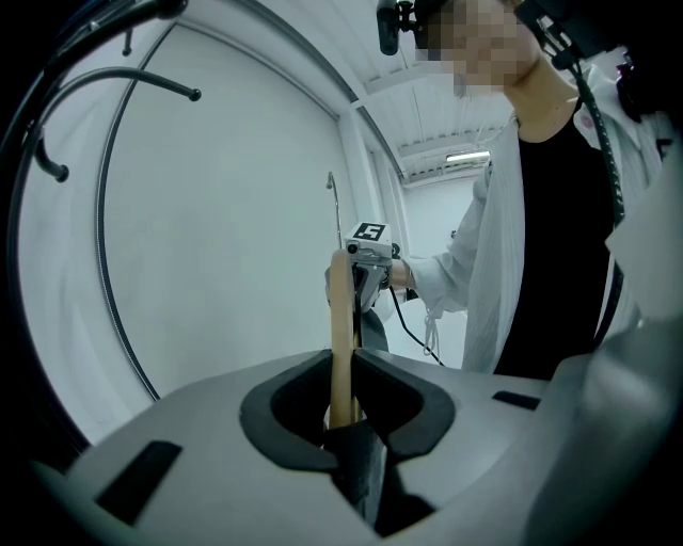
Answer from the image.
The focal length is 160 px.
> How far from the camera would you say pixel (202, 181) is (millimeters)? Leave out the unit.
421
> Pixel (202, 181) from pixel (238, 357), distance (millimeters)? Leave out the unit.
658
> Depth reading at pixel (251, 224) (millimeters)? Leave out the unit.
607
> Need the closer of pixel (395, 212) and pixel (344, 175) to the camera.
pixel (344, 175)
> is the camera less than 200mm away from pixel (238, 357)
No.
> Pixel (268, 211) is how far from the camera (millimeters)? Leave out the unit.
684
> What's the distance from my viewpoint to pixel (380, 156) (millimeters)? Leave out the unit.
2312
